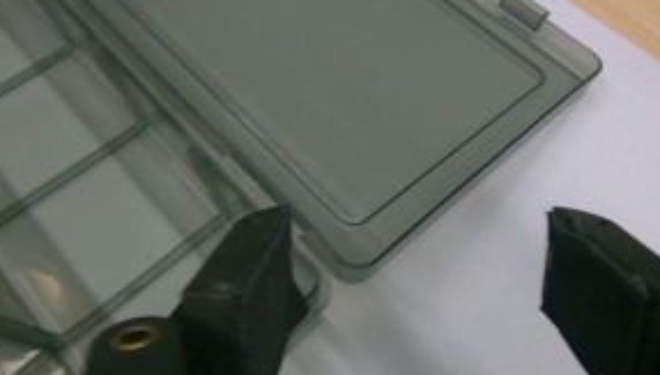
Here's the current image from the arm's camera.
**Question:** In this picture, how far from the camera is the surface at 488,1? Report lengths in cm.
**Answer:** 21.3 cm

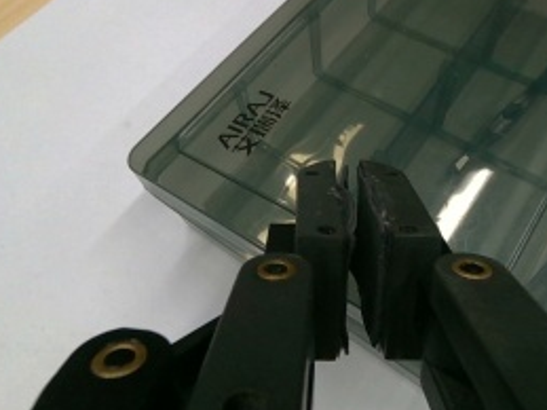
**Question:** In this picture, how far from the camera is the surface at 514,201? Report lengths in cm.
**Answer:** 17.5 cm

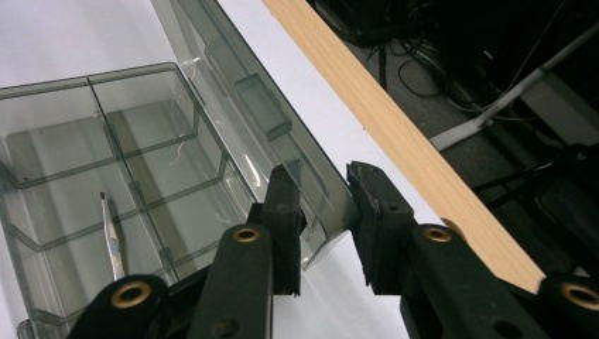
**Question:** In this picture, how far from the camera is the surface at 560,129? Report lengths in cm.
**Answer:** 123.0 cm

